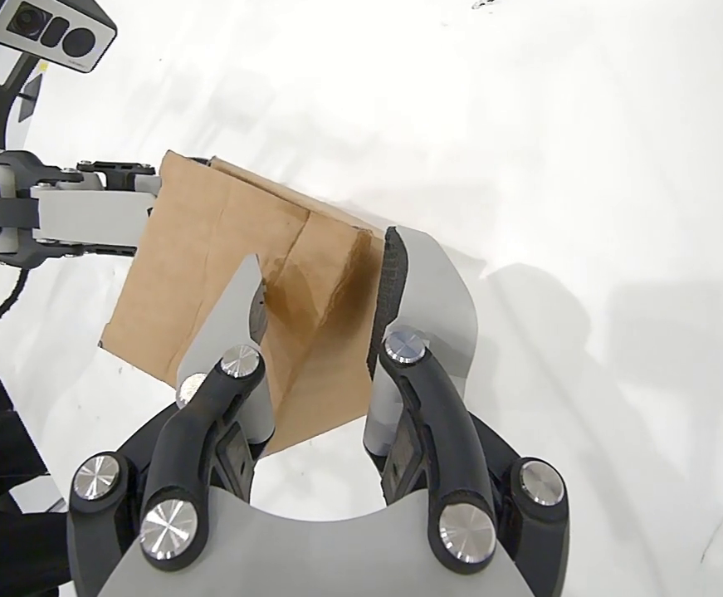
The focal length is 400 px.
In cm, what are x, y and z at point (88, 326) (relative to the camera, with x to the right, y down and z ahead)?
(-26.0, 2.8, 35.8)

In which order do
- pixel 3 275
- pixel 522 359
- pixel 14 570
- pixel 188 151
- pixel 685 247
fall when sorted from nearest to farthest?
pixel 685 247 < pixel 522 359 < pixel 188 151 < pixel 3 275 < pixel 14 570

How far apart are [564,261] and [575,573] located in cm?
11.8

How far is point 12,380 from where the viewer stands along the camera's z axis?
0.44 m

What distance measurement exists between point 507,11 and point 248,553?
0.732 feet

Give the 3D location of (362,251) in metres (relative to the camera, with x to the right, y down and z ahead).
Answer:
(-0.002, -0.014, 0.121)

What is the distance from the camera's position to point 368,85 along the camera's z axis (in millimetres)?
212

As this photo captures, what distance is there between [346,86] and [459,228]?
0.11m

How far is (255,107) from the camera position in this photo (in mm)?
258

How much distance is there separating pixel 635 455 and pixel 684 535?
1.15 inches

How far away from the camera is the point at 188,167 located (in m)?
0.14

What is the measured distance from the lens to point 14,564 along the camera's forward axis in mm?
582

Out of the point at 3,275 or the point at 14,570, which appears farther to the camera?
the point at 14,570

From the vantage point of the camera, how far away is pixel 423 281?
101 millimetres

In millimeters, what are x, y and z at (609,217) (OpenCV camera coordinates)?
(95, -31, 154)

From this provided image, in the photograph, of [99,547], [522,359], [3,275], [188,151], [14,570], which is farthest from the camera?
[14,570]

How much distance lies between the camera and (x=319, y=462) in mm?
220

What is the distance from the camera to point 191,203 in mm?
136

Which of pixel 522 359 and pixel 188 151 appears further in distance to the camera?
pixel 188 151

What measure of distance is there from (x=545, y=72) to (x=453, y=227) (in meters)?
0.08

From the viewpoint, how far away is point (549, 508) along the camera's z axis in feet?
0.23

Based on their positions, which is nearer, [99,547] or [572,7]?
[99,547]

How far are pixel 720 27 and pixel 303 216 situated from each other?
0.17 meters
